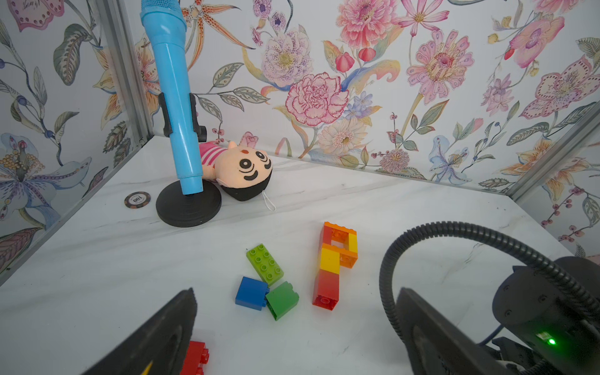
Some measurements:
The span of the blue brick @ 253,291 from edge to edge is 0.039 metres.
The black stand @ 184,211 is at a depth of 0.375 metres.
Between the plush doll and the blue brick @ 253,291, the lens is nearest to the blue brick.
